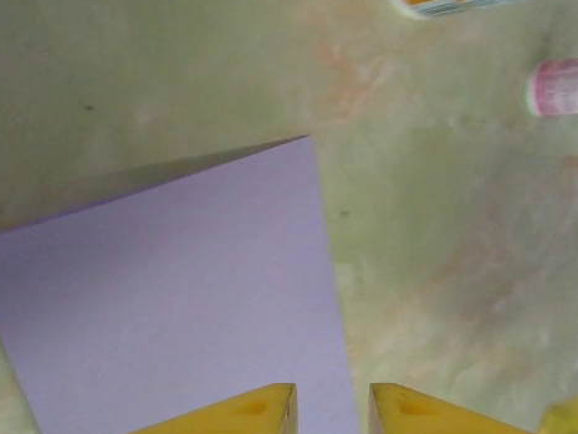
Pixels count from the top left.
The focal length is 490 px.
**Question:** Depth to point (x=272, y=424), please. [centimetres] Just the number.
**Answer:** 7.3

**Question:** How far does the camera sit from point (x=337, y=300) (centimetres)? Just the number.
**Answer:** 17.8

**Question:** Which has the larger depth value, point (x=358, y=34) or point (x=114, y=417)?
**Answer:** point (x=358, y=34)

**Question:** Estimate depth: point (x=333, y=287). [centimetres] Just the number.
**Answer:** 17.6

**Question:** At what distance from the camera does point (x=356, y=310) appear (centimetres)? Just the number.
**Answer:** 18.5

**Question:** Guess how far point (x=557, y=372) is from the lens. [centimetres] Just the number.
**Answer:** 32.5

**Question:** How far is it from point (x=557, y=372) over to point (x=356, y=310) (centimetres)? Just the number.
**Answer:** 22.7

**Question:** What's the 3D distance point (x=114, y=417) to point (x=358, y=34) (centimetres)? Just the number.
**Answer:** 14.0

